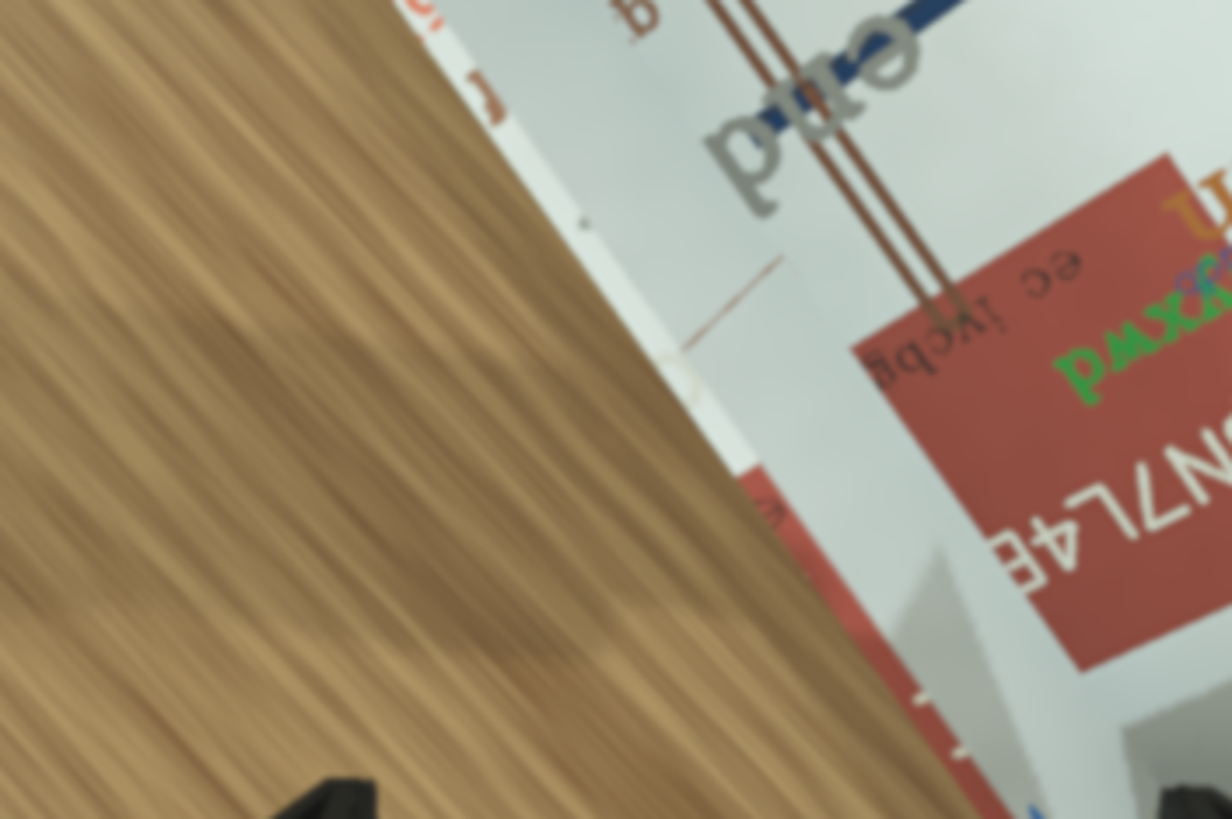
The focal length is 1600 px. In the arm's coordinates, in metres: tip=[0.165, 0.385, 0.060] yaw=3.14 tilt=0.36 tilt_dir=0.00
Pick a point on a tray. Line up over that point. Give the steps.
Tray: pixel (1170, 232)
Spot straight below the gripper: (911, 533)
Error right in the image ≈ 0.026 m
Error up in the image ≈ 0.041 m
Image right, in the arm's axes = (cos(yaw), sin(yaw)) = (cos(3.14), sin(3.14)) = (-1.000, 0.002)
Image up, in the arm's axes = (-sin(yaw), cos(yaw)) = (-0.002, -1.000)
Move = error right × image right + error up × image up = 0.026 × (-1.000, 0.002) + 0.041 × (-0.002, -1.000) = (-0.026, -0.041) m
Target = tip + move = (0.165, 0.385) + (-0.026, -0.041) = (0.139, 0.344) m
Length of the move = √((-0.026)² + (-0.041)²) = 0.049 m
Lined up before moving (within 0.02 m)? 0.049 ≥ 0.02, so no
